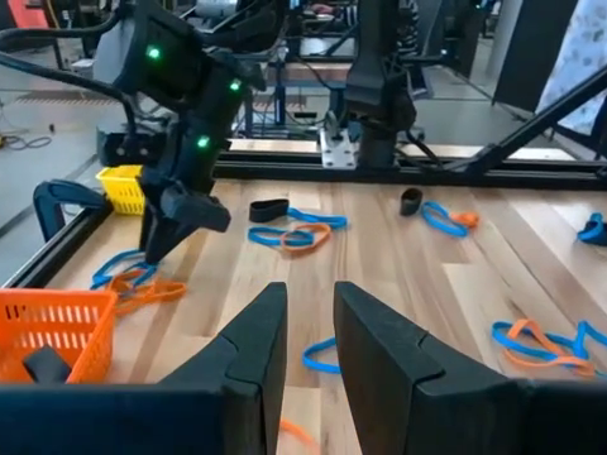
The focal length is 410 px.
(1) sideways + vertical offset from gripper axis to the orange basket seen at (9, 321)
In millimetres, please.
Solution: left: 223 millimetres, down: 122 millimetres
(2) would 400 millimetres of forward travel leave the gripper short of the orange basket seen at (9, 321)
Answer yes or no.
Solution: no
